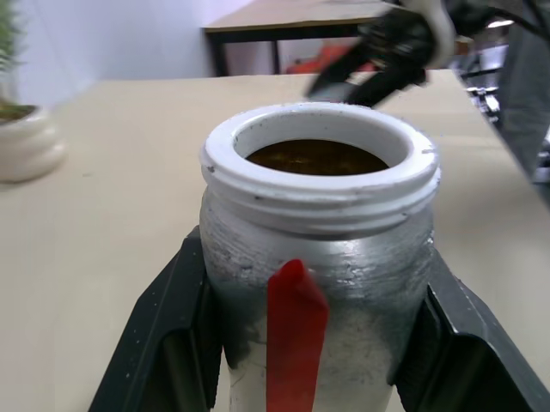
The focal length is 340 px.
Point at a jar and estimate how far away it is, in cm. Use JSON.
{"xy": [359, 229], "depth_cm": 5.3}
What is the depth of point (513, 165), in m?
0.371
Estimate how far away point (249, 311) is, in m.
0.060
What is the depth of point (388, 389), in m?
0.070
